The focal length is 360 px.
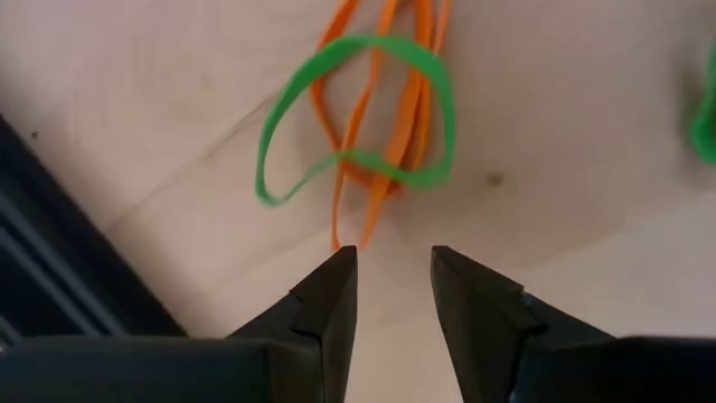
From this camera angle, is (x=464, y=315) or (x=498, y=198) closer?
(x=464, y=315)

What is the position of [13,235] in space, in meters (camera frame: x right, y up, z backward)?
(-0.136, -0.012, -0.140)

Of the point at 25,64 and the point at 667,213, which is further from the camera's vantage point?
the point at 25,64

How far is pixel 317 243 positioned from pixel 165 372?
0.098m

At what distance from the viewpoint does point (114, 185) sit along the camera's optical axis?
0.144m

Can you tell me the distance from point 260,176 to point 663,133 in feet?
0.399

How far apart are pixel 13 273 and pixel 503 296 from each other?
19.2 centimetres

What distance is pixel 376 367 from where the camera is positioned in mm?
148

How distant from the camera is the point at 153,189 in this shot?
0.461 ft

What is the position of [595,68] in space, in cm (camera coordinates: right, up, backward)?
(6.2, 3.6, -9.5)

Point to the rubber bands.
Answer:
[369, 124]

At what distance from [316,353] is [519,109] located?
0.284ft

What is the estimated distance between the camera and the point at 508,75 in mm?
101

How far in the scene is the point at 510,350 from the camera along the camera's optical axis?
0.062 m

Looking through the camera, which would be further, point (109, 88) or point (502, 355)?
point (109, 88)

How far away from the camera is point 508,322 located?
6.3 centimetres

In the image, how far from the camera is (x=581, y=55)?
3.74 inches

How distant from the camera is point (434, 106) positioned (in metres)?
0.108
